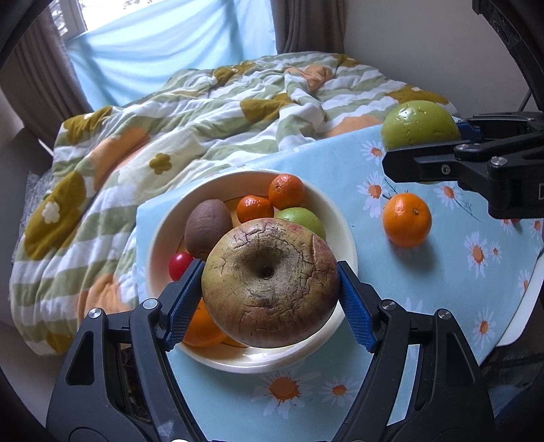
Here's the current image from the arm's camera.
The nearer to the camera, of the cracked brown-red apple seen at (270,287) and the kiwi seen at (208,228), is the cracked brown-red apple.
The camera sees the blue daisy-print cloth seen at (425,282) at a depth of 17.2 centimeters.
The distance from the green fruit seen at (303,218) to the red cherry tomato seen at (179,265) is 12.2 centimeters.
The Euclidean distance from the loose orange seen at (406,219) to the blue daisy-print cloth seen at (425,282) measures 8.0 centimeters.
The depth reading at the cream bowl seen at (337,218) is 18.9 centimeters.
